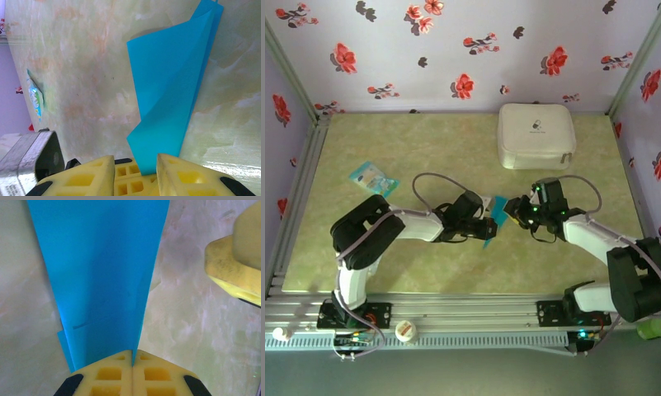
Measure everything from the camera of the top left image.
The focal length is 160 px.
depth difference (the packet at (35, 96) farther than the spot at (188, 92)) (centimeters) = 29.5
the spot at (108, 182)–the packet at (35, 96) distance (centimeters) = 41.2
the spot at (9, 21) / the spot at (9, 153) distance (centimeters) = 61.6
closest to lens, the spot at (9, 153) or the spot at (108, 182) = spot at (108, 182)
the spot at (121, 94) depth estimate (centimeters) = 18.8
